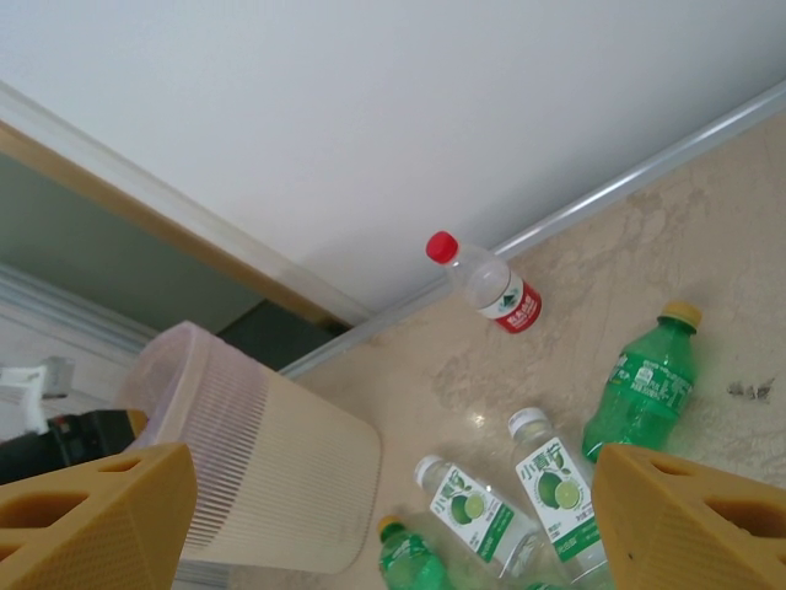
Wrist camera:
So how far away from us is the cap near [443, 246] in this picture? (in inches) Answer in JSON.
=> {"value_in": 19.4}
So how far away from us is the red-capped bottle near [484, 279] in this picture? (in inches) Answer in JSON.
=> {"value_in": 20.6}
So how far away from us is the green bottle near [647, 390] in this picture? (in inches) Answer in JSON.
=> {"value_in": 15.4}
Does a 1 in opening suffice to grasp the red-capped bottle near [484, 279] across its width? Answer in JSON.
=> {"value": false}
